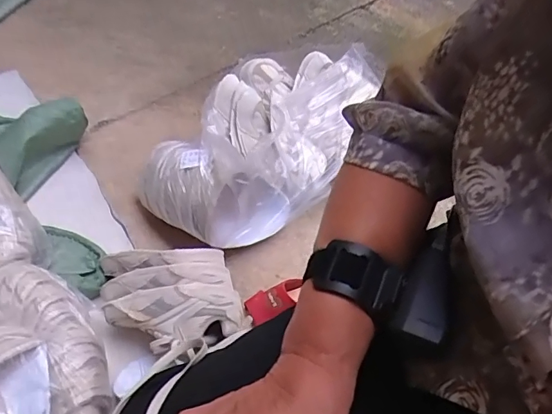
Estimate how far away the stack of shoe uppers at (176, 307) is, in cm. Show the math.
Edges: (102, 303), (242, 304)
True span ~ 21.9 cm
Span in pixels = sqrt((242 - 102)**2 + (304 - 303)**2) = 140 px
Focal length ~ 470 px
Depth = focal length * true span / span in pixels = 470 * 21.9 / 140 = 73.5 cm
